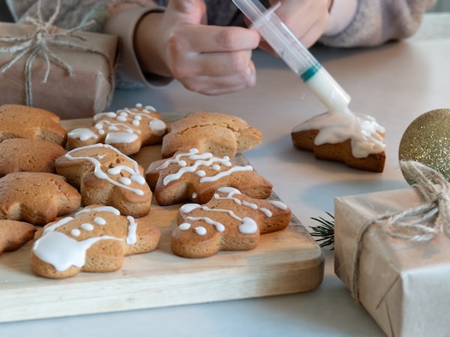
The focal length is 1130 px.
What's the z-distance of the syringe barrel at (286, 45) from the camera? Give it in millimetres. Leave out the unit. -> 856
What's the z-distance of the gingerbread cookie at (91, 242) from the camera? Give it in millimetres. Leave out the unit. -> 688
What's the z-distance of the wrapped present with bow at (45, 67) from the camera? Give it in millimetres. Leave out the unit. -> 912
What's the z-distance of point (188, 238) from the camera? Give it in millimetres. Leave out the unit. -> 697
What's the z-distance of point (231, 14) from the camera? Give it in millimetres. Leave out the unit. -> 1140
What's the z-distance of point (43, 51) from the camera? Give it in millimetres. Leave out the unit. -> 920
